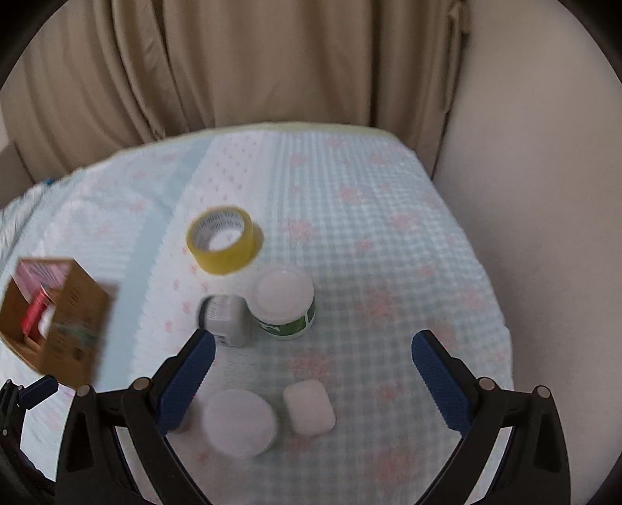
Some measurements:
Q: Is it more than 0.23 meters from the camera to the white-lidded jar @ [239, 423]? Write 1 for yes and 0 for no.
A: 0
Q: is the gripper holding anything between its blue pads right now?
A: No, nothing is gripped
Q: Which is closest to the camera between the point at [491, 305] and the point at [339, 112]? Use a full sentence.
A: Of the point at [491, 305] and the point at [339, 112], the camera is closer to the point at [491, 305].
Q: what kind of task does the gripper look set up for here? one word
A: Picking
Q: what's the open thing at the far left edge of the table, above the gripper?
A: Small brown cardboard box
